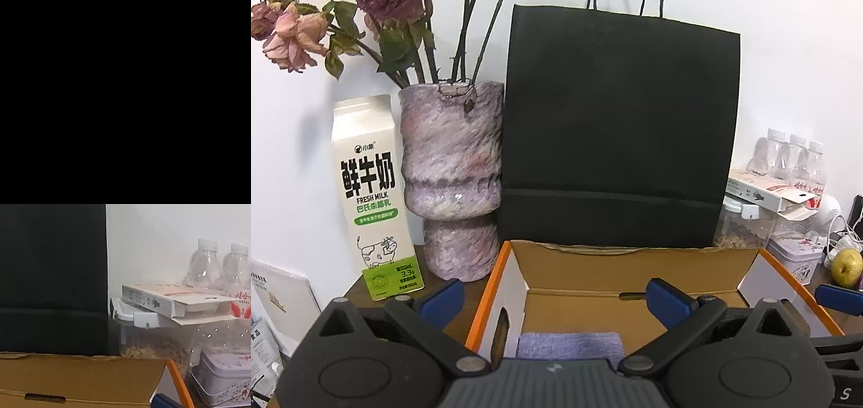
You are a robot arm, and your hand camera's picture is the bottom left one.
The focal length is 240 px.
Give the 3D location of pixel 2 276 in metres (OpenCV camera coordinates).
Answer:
(-0.157, -0.043, 0.287)

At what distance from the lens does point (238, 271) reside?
397 millimetres

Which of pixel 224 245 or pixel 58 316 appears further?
pixel 224 245

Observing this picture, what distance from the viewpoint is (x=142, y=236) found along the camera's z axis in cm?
39.7

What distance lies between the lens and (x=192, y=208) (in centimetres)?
38.9

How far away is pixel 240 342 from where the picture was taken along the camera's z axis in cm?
38.7

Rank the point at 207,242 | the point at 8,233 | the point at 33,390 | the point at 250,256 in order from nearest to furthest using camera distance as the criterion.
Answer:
the point at 8,233, the point at 33,390, the point at 207,242, the point at 250,256

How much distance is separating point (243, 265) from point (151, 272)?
0.562ft

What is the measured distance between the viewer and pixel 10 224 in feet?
0.898

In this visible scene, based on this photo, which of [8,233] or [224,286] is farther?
[224,286]

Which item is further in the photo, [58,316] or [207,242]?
[207,242]

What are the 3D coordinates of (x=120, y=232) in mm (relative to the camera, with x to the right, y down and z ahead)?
(-5, -121, 394)

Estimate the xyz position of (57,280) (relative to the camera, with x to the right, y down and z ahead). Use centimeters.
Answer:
(-8.2, -3.1, 28.8)

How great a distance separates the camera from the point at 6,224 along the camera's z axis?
0.274 meters

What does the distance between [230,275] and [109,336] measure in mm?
240

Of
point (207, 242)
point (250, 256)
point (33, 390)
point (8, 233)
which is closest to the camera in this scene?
point (8, 233)

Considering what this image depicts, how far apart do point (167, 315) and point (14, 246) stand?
20.4cm

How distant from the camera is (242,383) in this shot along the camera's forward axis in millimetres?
307

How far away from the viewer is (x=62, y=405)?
30.0 cm

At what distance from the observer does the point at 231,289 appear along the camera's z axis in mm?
380

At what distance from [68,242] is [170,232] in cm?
19.4

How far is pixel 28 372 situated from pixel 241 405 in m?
0.315

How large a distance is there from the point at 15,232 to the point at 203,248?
0.920ft
